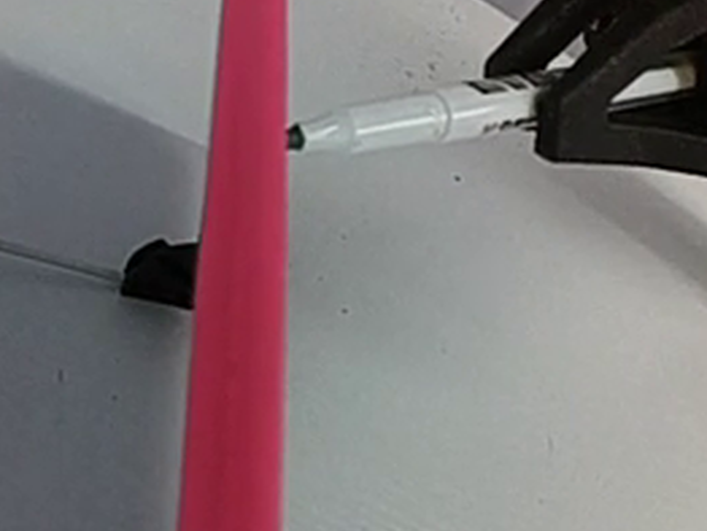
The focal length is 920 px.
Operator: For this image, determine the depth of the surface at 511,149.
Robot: About 60.6 cm
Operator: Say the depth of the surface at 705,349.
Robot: About 57.7 cm
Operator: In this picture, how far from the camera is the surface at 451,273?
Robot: About 50.5 cm
